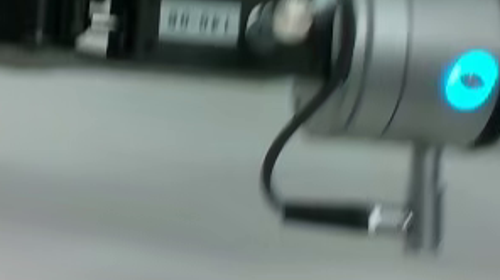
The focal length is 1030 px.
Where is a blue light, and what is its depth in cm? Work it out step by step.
Pixel: (472, 76)
Edge pixels: (448, 104), (494, 58)
Apparent size = sqrt((494 - 448)**2 + (104 - 58)**2) = 65 px
Real size ~ 1.7 cm
Distance = focal length * real size / apparent size = 1030 * 1.7 / 65 = 26.9 cm
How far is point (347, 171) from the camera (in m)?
0.503
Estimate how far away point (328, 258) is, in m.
0.436
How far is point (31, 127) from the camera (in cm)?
50.2
